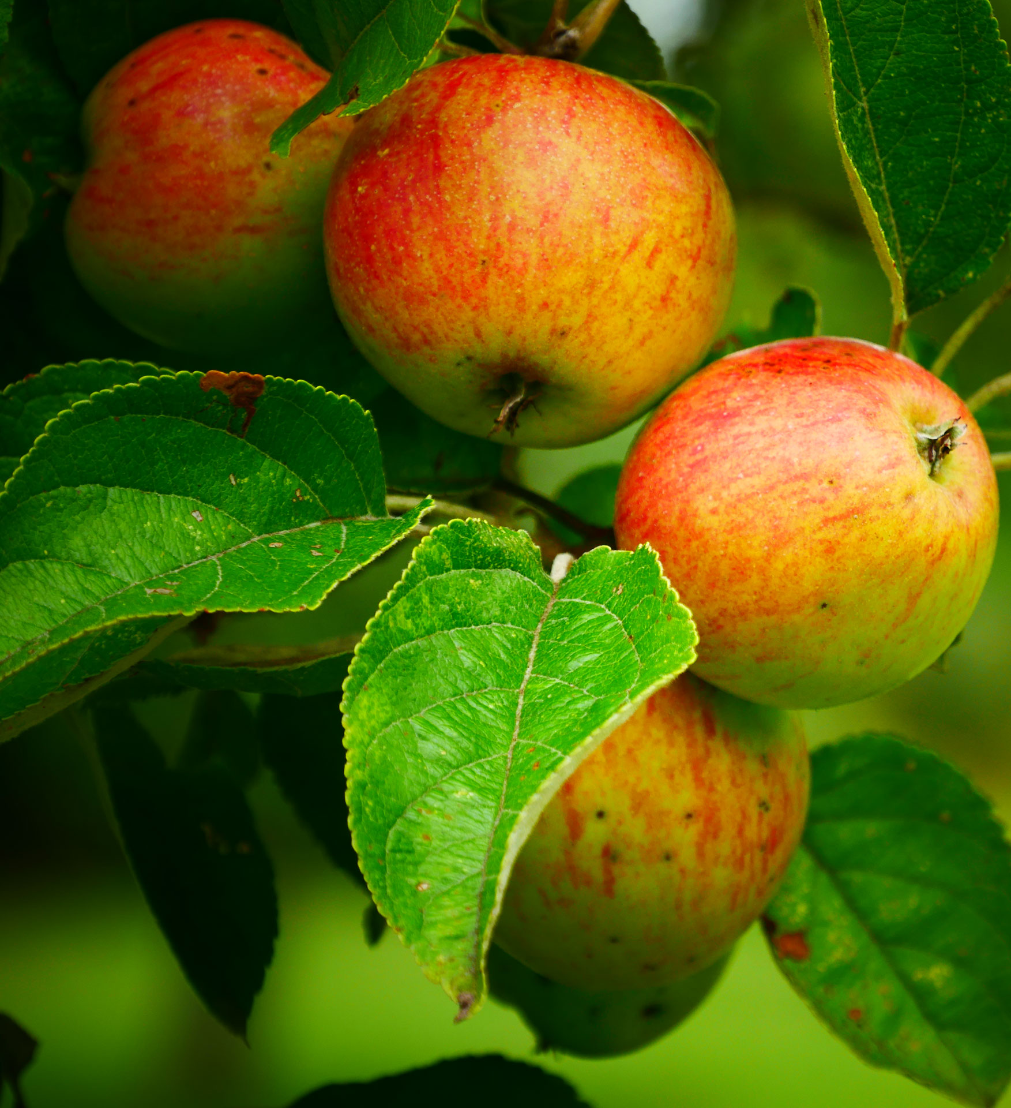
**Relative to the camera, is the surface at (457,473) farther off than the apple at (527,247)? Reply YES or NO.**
YES

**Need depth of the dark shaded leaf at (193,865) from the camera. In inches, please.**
The depth is 14.2 inches.

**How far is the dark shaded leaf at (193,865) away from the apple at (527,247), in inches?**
approx 6.3 inches

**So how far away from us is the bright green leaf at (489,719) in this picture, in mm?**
It's about 238 millimeters away.

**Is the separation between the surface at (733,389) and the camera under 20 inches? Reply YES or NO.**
YES

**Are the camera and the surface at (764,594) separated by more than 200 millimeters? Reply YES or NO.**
YES

